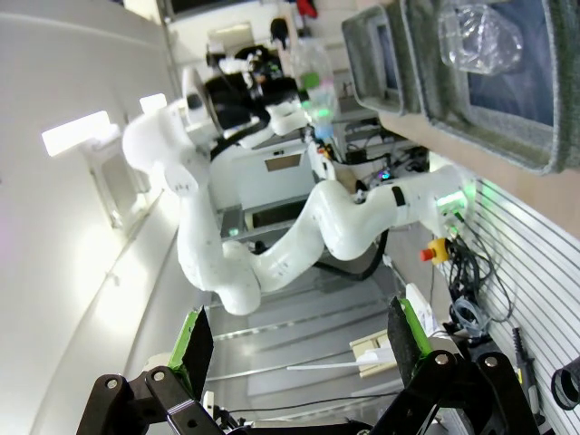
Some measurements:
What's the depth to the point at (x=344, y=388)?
3.04m
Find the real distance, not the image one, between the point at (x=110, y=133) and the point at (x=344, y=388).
3.32m
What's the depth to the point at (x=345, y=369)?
3.23m
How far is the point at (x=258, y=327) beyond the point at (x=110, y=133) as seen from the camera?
1.29m
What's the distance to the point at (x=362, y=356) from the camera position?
2.63m
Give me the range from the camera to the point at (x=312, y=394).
3.05m
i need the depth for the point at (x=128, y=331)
2.20m
